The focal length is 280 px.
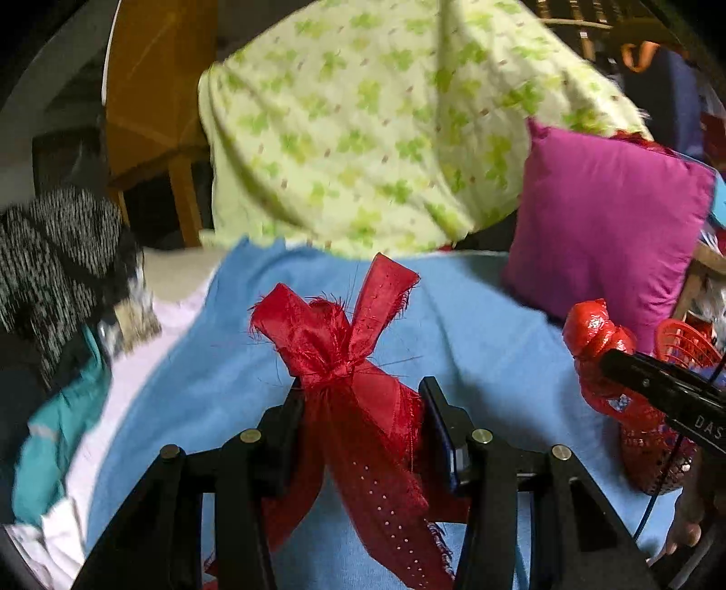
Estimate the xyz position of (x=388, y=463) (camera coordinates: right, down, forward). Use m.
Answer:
(0.009, 0.051, 0.084)

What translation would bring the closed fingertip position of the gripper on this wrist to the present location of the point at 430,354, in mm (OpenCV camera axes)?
(101, 28, 270)

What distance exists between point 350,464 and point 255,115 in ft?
3.543

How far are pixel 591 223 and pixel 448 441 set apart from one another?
443mm

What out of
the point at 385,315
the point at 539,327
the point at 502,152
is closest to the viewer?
the point at 385,315

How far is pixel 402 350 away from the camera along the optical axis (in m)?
0.419

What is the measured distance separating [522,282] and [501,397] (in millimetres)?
284

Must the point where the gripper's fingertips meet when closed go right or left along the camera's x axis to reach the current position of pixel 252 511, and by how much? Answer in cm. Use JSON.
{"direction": "left", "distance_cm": 2.6}

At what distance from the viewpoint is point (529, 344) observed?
1.281ft

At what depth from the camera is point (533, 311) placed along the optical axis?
0.459m

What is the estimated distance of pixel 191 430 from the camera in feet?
1.002

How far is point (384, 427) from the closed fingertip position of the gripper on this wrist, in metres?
0.036

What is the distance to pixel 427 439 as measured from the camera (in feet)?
0.319

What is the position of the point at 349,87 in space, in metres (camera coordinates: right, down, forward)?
(-0.046, -0.782, 0.740)

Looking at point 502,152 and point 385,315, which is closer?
point 385,315

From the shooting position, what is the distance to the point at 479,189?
29.19 inches

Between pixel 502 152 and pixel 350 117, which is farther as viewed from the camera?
pixel 350 117

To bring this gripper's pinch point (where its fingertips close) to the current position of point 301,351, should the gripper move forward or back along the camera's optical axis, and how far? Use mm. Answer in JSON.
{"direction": "back", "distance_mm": 22}

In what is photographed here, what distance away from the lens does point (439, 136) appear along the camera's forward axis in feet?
2.545

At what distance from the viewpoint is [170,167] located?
686mm

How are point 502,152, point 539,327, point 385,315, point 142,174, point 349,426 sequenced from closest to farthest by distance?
point 349,426 → point 385,315 → point 539,327 → point 502,152 → point 142,174

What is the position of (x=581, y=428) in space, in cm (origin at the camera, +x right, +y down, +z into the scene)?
(28.3, 15.0, 25.4)

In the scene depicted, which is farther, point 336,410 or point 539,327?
point 539,327

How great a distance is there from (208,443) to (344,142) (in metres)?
0.930

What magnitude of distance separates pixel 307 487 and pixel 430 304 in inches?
18.17

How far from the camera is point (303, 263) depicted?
655 mm

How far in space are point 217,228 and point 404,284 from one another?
3.436 feet
